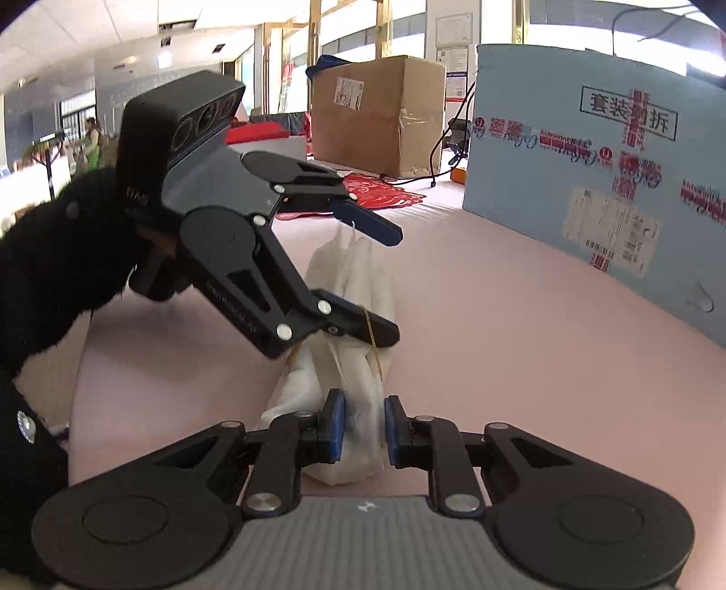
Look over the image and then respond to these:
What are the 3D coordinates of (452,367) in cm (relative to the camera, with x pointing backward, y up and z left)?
(-20.8, -2.8, -5.5)

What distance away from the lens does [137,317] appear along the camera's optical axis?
0.241 m

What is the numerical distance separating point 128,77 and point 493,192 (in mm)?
6937

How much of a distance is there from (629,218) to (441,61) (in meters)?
2.052

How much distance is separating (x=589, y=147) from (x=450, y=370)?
0.336 m

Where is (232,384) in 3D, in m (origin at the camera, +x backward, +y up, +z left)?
(-0.188, -0.036, 0.078)

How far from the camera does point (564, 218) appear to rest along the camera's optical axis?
1.202 feet

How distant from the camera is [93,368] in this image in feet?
0.614

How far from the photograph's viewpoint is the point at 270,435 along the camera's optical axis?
84mm

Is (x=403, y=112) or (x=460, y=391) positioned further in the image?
(x=403, y=112)

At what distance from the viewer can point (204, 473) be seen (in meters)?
0.062

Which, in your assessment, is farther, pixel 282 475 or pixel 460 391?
pixel 460 391

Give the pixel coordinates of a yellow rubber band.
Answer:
[371,333]

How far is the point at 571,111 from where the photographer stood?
11.68 inches

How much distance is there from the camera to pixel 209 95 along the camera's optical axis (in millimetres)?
132

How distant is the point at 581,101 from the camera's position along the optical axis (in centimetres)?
28.0

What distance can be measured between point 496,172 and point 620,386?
1.164 ft
